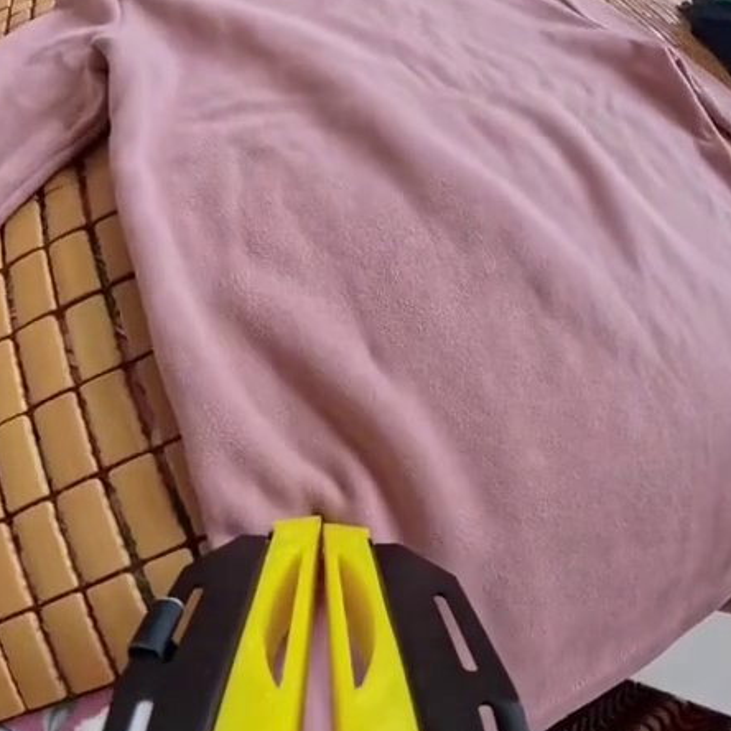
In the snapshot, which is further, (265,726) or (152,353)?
(152,353)

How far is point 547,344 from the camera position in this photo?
9.30 inches

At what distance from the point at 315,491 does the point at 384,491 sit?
0.098ft

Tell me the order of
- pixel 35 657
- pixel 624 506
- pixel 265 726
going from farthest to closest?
1. pixel 624 506
2. pixel 35 657
3. pixel 265 726

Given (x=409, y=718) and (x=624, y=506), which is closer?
(x=409, y=718)

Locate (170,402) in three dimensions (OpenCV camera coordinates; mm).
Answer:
(-81, 12, 184)

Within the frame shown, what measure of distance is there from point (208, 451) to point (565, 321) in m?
0.192

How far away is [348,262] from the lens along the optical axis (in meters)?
0.230

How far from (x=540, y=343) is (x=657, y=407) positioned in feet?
0.267

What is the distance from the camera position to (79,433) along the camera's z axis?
0.183 metres

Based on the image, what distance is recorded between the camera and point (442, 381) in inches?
8.51

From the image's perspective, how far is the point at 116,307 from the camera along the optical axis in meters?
0.208

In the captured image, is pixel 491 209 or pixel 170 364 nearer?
pixel 170 364

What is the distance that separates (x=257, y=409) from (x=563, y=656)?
7.48 inches

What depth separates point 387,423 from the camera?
203 mm

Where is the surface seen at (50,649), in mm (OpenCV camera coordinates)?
(-140, 113, 144)

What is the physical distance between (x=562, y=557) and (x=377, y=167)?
0.226m

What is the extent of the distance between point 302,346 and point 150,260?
0.082 meters

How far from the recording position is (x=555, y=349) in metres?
0.236

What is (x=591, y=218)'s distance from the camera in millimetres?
279

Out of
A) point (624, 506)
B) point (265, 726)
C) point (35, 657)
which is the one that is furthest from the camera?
point (624, 506)

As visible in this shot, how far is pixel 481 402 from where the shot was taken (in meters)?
0.216

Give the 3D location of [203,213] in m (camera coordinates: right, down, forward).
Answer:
(-0.079, -0.081, 0.229)
